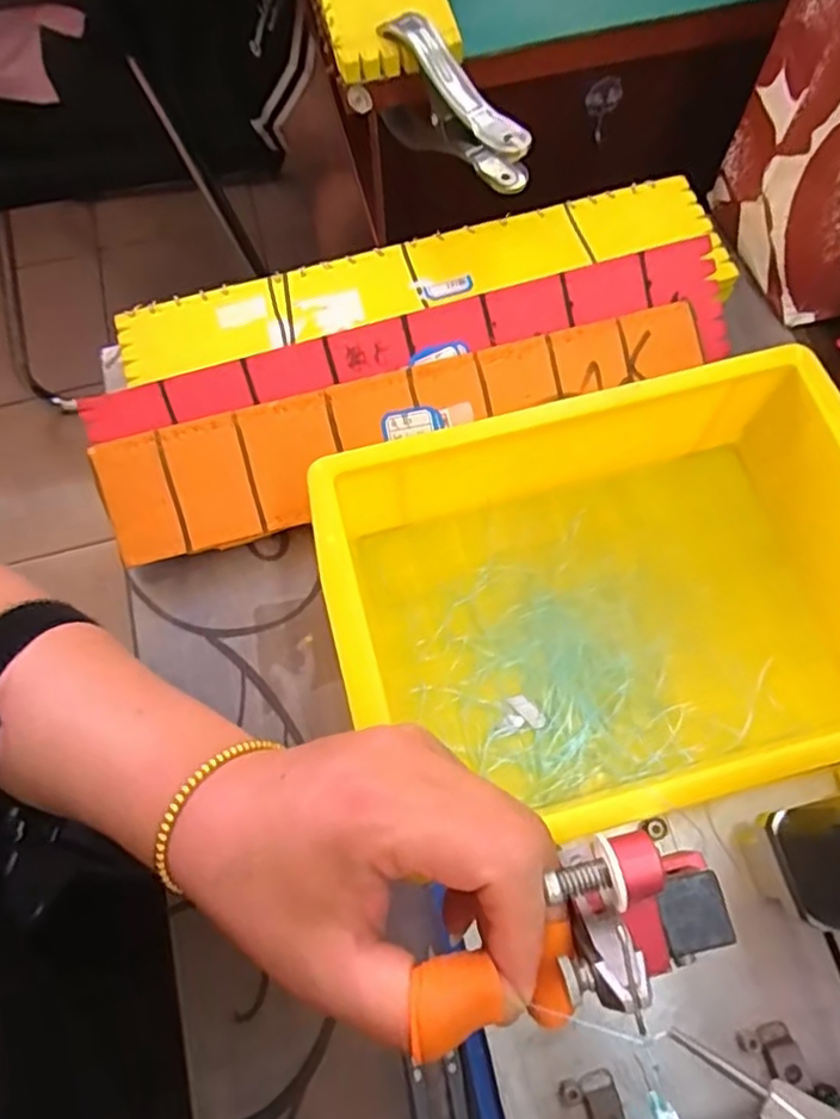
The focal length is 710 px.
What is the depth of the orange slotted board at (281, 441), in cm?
38.1
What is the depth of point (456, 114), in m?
0.392
